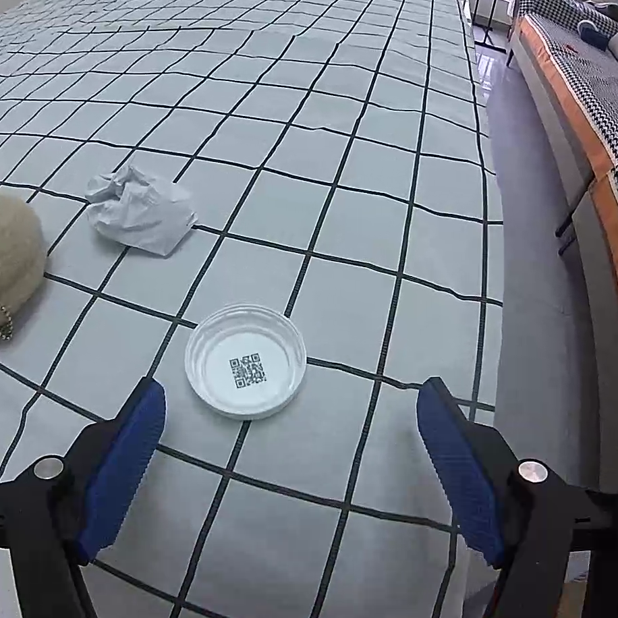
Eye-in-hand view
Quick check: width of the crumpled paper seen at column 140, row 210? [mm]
Roughly 32 mm.

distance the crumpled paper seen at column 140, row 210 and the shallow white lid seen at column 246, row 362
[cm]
Roughly 7.7 cm.

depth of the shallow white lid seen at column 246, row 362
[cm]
Roughly 14.4 cm.

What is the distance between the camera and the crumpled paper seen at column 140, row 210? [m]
Roughly 0.162 m.

